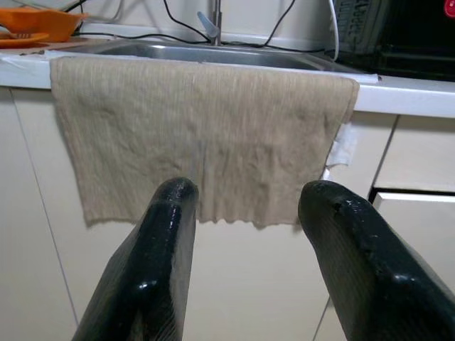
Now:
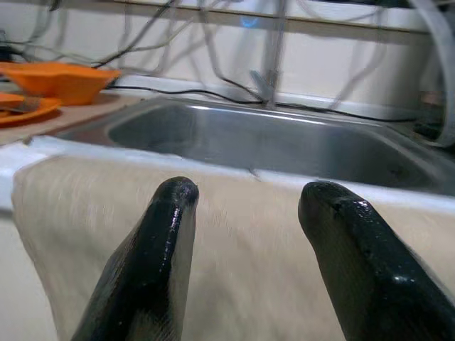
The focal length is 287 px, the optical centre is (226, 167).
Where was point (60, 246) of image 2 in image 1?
[86, 104]
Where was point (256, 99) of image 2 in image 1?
[205, 38]
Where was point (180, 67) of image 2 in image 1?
[137, 13]
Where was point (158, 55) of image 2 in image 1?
[116, 1]
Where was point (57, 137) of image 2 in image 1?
[60, 50]
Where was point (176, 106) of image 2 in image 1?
[138, 46]
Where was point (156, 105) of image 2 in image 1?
[122, 44]
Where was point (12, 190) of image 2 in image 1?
[52, 70]
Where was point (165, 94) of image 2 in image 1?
[126, 38]
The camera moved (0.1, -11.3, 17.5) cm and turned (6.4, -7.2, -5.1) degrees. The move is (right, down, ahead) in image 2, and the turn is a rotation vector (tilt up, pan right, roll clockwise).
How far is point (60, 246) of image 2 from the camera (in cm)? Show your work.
Same point in image 1: (86, 104)
Lens distortion: small
Without the rotation = (86, 104) rotated by (-6.4, 7.2, 5.1) degrees = (135, 129)
Parallax in y = 129 - 246 = -117 px
Pixels from centre = 129 - 167 = -38 px
Depth = (focal length * move down - pixels from centre * move ahead) / parallax = (287 * (-11.3) - (-38) * 17.5) / (-117) = (-3243.1 - (-665)) / (-117) = -2578.1 / (-117) = 22.0 cm
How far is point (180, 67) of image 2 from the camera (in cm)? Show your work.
Same point in image 1: (137, 13)
Lens distortion: small
Without the rotation = (137, 13) rotated by (-6.4, 7.2, 5.1) degrees = (190, 50)
Parallax in y = 50 - 67 = -17 px
Pixels from centre = 50 - 167 = -117 px
Depth = (focal length * move down - pixels from centre * move ahead) / parallax = (287 * (-11.3) - (-117) * 17.5) / (-17) = (-3243.1 - (-2047.5)) / (-17) = -1195.6 / (-17) = 70.3 cm
